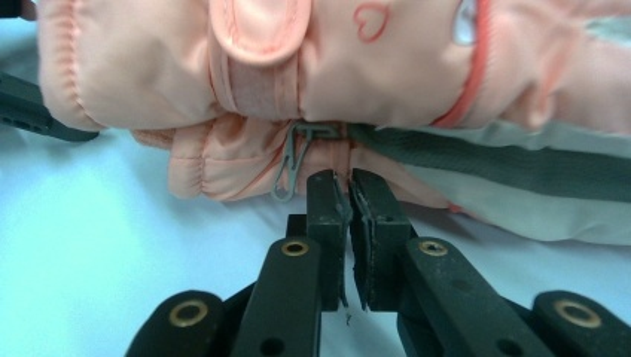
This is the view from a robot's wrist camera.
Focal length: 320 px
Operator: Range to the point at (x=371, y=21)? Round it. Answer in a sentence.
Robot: The depth is 7 cm.
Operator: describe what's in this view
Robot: Black gripper jaws point at a peach fabric item with a zipper, lying on a pale blue surface.
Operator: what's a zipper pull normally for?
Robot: It's gripped to slide a zipper open or closed.
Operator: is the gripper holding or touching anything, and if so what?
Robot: Its jaw tips are up against the peach fabric by the zipper, but it's not clear they're gripping anything.
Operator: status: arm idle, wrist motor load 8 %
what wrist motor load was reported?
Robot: 8 %
